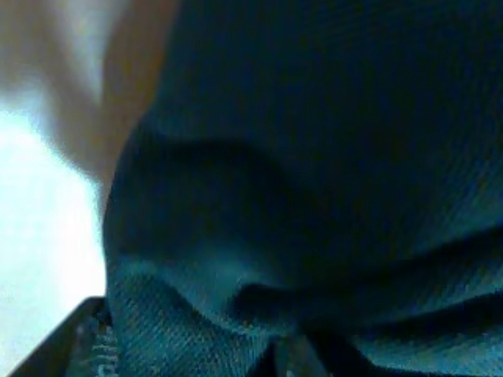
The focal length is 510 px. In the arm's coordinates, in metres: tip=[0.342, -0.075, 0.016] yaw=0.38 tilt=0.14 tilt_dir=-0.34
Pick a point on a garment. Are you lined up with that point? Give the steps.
Garment: at (401, 188)
Spot straight below the gripper: (190, 321)
Offset right in the image ≈ 0.032 m
Offset up in the image ≈ 0.031 m
Image right, in the arm's axes = (cos(yaw), sin(yaw)) = (cos(0.38), sin(0.38)) = (0.929, 0.371)
Image up, in the arm's axes = (-sin(yaw), cos(yaw)) = (-0.371, 0.929)
Move = offset right · image right + offset up · image up = 0.032 · (0.929, 0.371) + 0.031 · (-0.371, 0.929) = (0.018, 0.041) m
Target = tip + move = (0.342, -0.075) + (0.018, 0.041) = (0.360, -0.034) m
Distance to move = √(0.018² + 0.041²) = 0.045 m
Lined up (within 0.02 m)? 0.045 ≥ 0.02, so no
